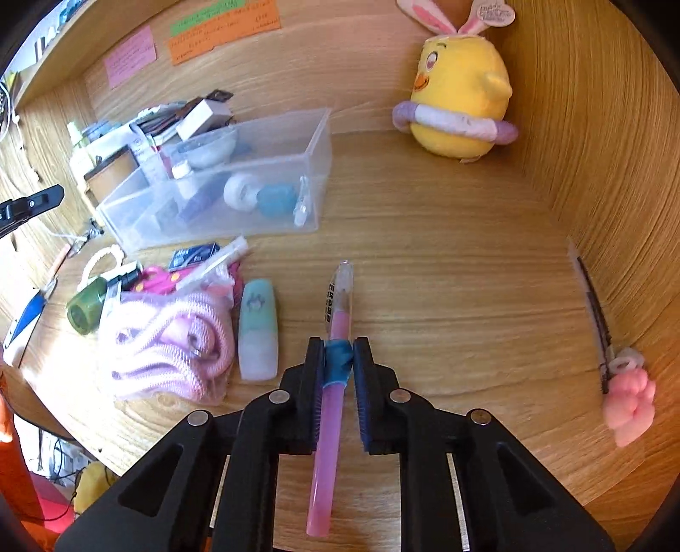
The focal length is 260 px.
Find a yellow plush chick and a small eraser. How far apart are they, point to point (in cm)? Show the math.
Yellow plush chick: at (457, 71), depth ≈ 18.8 cm
Small eraser: at (258, 330), depth ≈ 14.8 cm
Difference across the image ≈ 30.5 cm
Depth difference = 18.8 − 14.8 = 4.0 cm
Total distance = √(difference across the image² + depth difference²) = √(30.5² + 4.0²) = 30.8 cm
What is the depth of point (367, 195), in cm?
25.2
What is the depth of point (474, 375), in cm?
12.4
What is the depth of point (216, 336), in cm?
14.0
